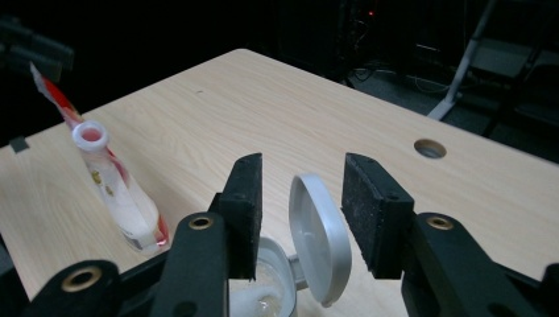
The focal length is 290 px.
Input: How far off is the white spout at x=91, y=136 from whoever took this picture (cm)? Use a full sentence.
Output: The depth of the white spout at x=91, y=136 is 21.1 cm.
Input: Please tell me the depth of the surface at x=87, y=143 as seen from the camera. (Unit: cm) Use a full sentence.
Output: The distance from the camera to the surface at x=87, y=143 is 20.5 cm.
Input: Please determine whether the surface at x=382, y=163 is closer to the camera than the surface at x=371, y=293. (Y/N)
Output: N
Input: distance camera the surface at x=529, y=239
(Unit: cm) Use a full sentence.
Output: The range from the camera to the surface at x=529, y=239 is 34.3 cm.
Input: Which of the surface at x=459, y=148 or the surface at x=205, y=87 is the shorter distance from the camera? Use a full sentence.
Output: Between the surface at x=459, y=148 and the surface at x=205, y=87, the one more in the foreground is the surface at x=459, y=148.
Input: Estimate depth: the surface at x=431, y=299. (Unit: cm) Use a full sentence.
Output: The image puts the surface at x=431, y=299 at a depth of 6.5 cm.
